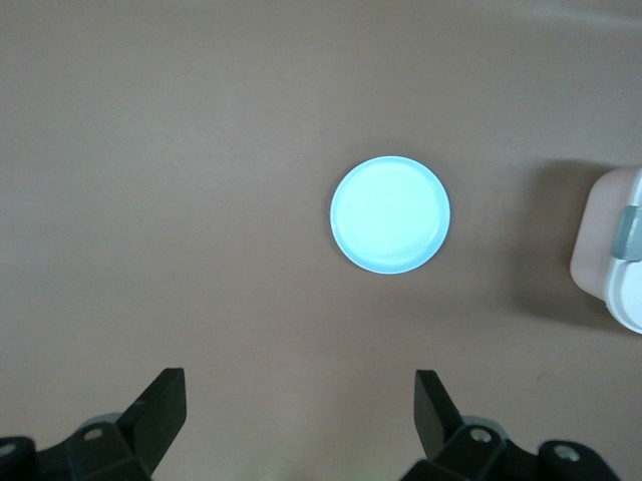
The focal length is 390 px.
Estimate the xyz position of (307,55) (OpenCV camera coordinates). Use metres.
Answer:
(-0.026, -0.296, 0.605)

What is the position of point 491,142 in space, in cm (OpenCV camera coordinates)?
(26.0, -15.9, 60.4)

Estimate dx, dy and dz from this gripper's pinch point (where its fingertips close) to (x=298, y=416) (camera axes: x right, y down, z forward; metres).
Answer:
(-0.035, 0.241, 0.520)

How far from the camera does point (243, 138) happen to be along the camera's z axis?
2.061 ft

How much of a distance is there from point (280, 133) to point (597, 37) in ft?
1.63

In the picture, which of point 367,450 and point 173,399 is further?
point 367,450

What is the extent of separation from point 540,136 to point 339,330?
1.454ft

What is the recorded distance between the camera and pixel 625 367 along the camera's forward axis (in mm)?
635

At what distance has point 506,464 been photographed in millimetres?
98

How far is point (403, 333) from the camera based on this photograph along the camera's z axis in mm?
652

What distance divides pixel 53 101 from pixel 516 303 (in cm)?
83.4

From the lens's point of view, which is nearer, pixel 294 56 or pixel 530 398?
pixel 294 56

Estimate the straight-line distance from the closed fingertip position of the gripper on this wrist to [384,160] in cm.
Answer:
49.3

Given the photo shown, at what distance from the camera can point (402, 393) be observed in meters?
0.67

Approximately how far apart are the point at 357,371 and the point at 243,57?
0.55 metres

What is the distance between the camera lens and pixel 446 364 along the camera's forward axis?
0.65 metres

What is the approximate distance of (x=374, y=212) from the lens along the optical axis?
0.62m

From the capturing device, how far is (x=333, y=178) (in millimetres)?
627

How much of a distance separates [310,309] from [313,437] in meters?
0.24

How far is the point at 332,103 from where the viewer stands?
24.10 inches

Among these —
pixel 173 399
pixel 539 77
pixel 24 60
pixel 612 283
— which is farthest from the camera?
pixel 24 60

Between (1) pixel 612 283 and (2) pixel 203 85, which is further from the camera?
(2) pixel 203 85

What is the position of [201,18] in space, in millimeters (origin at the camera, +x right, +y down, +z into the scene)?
(-194, -358, 608)

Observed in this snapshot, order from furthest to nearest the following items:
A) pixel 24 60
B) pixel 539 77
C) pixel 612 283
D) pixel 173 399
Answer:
pixel 24 60 > pixel 539 77 > pixel 612 283 > pixel 173 399

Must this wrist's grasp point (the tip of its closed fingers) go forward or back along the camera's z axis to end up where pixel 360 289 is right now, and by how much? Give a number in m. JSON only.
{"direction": "forward", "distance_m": 0.483}

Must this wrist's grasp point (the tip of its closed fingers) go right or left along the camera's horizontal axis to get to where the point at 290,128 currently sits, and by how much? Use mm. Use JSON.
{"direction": "left", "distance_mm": 44}

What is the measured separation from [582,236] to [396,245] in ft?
0.91
